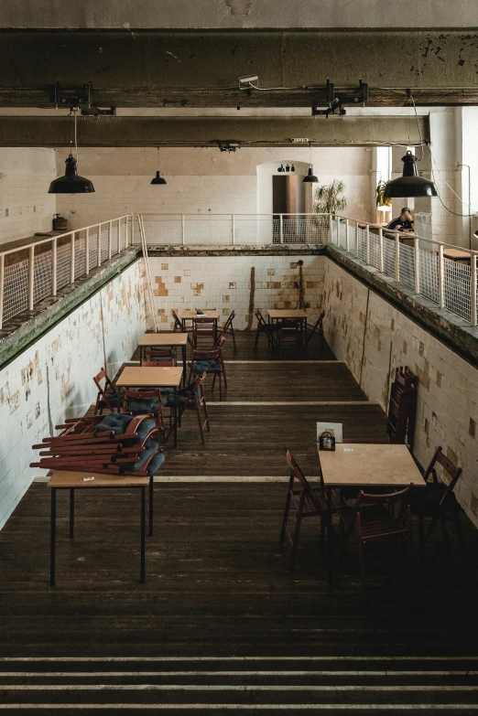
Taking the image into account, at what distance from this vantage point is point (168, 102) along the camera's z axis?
660 centimetres

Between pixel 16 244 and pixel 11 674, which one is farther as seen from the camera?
pixel 16 244

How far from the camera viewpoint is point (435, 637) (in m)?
4.59

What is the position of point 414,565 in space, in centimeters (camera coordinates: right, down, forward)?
(125, 148, 533)

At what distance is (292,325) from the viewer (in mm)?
15055

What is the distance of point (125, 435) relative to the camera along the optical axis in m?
5.32

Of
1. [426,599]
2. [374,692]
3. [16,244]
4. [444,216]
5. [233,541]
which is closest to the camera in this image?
[374,692]

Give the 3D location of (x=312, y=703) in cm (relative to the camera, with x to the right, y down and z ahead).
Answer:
(38, 177, 383)

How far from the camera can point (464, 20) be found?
18.5 ft

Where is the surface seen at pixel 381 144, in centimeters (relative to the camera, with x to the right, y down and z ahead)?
(269, -404, 1410)

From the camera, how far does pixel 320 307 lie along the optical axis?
17047 millimetres

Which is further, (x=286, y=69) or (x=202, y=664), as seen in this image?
(x=286, y=69)

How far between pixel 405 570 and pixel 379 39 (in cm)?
409

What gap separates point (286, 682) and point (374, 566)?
5.64 ft

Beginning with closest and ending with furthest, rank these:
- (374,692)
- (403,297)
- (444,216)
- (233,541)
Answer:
(374,692)
(233,541)
(403,297)
(444,216)

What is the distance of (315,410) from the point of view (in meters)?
10.1

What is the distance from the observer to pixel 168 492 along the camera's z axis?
23.3 feet

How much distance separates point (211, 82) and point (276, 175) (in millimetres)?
15417

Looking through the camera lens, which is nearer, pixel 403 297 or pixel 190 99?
pixel 190 99

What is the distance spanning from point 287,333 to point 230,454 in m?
7.28

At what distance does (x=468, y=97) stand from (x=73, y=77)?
346 centimetres

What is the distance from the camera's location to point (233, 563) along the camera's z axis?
5.65 metres

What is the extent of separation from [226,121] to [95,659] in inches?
427
